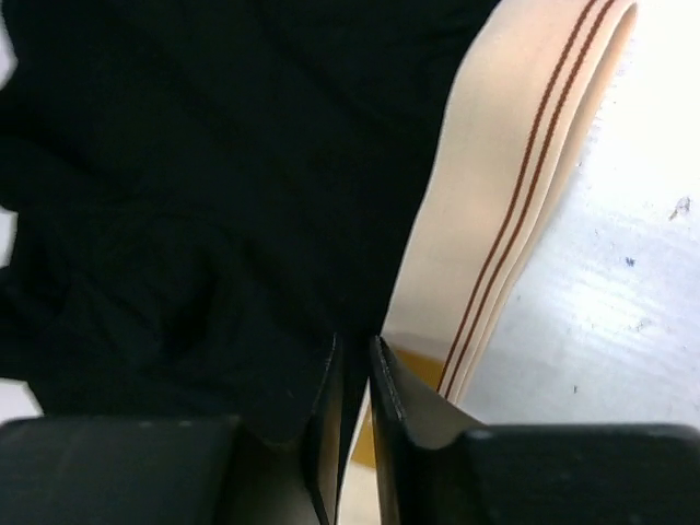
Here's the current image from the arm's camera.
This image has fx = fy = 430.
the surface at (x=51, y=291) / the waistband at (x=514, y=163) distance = 208 mm
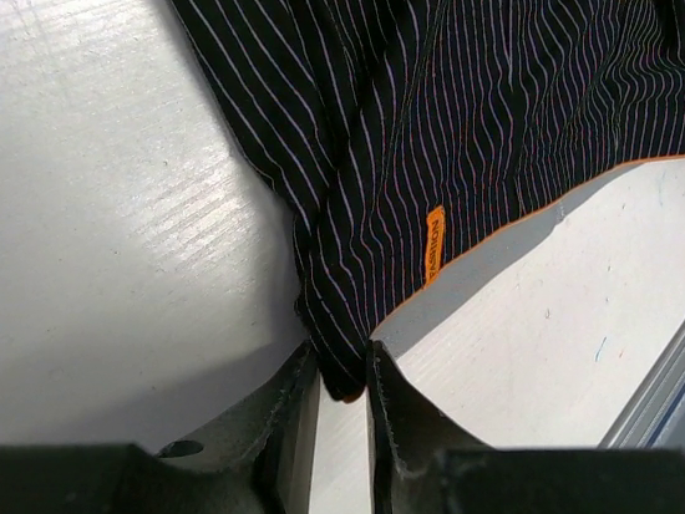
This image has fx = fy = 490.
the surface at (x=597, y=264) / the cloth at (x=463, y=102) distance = 153 mm
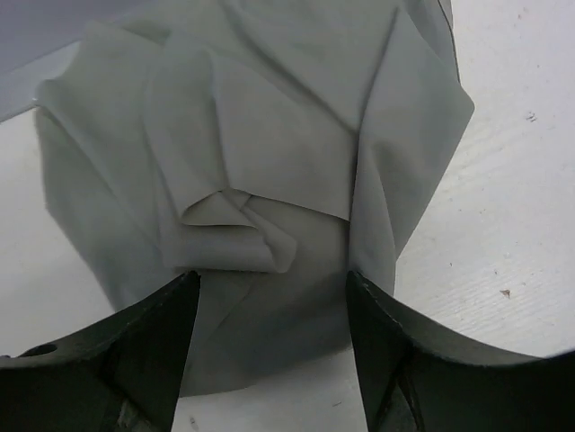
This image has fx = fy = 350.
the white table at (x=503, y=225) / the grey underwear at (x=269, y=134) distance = 113 mm
